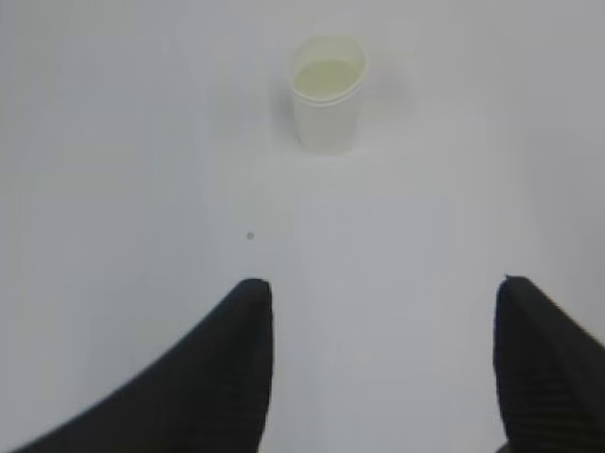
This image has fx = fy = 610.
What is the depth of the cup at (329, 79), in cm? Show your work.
Actual span ≈ 10.1 cm
Edge pixels: (329, 36), (329, 153)
Span in the image = 153 - 36 = 117 px
Distance = focal length · actual span / span in the image = 610 · 10.1 / 117 = 52.7 cm
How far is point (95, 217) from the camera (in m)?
0.49
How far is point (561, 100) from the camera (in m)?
0.59
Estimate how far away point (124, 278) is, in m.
0.46
